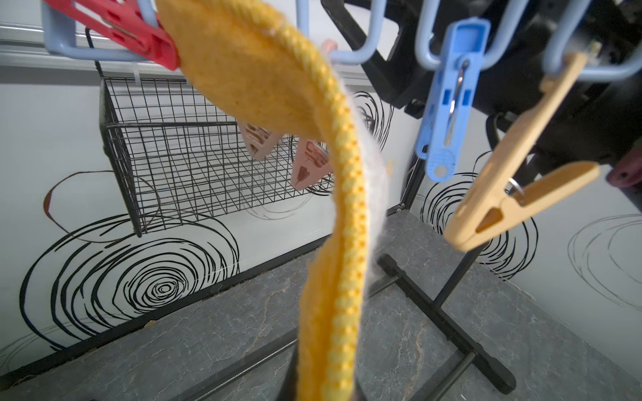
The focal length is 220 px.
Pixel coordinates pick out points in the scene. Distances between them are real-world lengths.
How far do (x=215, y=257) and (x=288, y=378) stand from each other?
478mm

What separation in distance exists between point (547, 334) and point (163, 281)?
819mm

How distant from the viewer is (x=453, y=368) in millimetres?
414

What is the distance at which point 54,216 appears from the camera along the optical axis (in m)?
0.296

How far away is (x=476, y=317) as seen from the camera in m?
0.503

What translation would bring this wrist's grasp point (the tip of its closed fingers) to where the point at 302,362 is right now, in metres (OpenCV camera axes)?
(-0.005, -0.008, -0.031)

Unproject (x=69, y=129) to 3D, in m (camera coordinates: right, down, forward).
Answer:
(-0.294, -0.081, 0.264)

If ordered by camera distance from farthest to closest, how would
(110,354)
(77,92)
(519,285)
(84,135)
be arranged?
(519,285) → (110,354) → (84,135) → (77,92)

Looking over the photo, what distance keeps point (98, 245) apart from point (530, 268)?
0.935m

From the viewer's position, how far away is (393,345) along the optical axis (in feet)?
1.423

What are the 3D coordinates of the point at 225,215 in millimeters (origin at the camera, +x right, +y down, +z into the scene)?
(-189, 24, 454)

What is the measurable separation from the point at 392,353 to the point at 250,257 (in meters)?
0.355

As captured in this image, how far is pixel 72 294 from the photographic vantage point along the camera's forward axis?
0.351 metres

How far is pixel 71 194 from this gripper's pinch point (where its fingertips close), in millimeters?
389

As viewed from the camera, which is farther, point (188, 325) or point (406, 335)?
point (406, 335)

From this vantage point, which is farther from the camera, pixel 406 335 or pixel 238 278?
pixel 238 278

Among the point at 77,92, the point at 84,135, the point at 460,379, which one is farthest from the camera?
the point at 460,379

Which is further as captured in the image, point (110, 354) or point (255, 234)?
point (255, 234)

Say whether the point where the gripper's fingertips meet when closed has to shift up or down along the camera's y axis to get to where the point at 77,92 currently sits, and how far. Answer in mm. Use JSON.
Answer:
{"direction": "up", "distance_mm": 167}

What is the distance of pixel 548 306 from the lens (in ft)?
1.881

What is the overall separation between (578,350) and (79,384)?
3.007 feet

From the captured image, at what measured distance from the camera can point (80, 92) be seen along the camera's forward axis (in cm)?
25.3

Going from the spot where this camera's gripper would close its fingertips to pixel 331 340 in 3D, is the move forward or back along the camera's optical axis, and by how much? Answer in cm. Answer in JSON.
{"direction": "back", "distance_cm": 3.8}

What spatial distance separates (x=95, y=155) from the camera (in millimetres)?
290

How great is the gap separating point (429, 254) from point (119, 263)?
0.696m

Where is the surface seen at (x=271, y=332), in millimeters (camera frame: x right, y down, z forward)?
(-89, 229, 421)

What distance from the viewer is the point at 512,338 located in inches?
18.69
